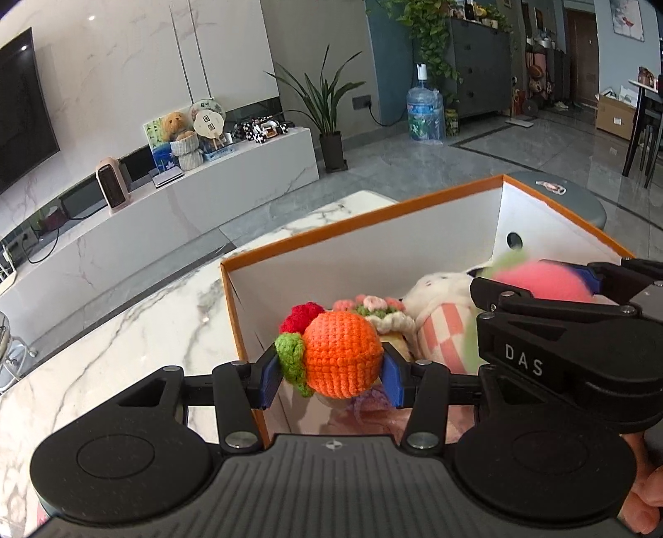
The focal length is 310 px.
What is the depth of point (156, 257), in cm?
127.5
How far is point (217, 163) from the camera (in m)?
1.262
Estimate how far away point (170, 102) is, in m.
1.192
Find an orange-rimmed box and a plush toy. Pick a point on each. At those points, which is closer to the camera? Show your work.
Orange-rimmed box: pixel (376, 253), depth ≈ 26.6 cm
Plush toy: pixel (330, 354), depth ≈ 11.7 cm
Comparison: 11.7 < 26.6
Closer to the camera: plush toy
